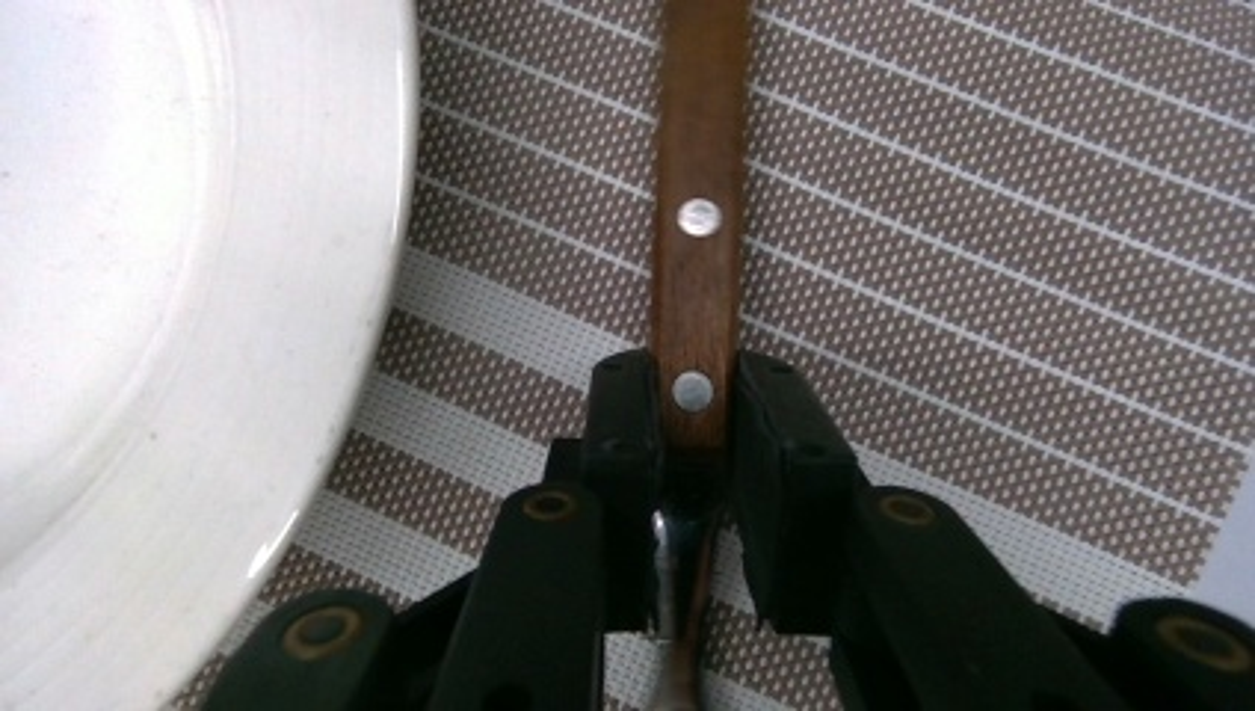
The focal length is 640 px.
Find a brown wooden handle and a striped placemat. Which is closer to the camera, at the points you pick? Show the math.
Brown wooden handle: at (694, 309), depth ≈ 9.1 cm
Striped placemat: at (998, 241), depth ≈ 11.1 cm
Compare the depths: 9.1 < 11.1
Answer: brown wooden handle
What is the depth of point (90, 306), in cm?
11.1
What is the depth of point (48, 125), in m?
0.112
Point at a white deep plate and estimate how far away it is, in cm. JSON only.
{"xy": [211, 294], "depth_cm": 9.1}
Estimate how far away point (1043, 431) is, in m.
0.109
